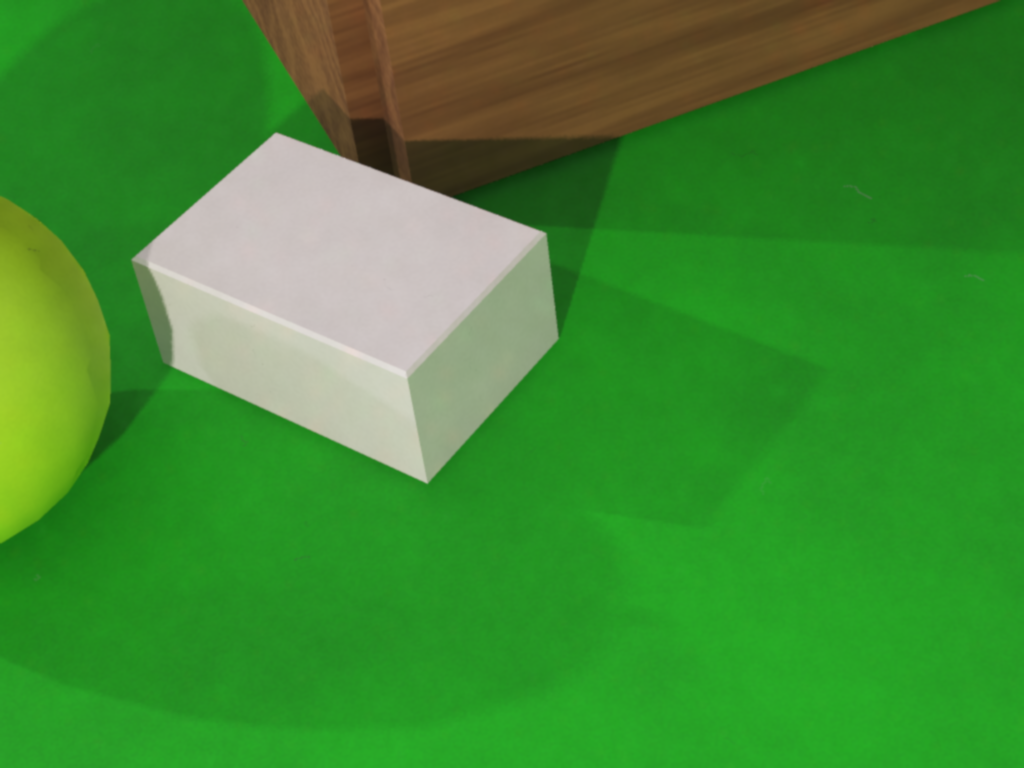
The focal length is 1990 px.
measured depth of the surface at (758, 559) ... 373 millimeters
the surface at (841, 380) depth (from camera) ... 404 millimeters
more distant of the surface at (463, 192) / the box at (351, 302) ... the surface at (463, 192)
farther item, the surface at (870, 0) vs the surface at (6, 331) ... the surface at (870, 0)
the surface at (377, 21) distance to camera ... 421 millimeters
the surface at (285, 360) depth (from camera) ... 396 millimeters
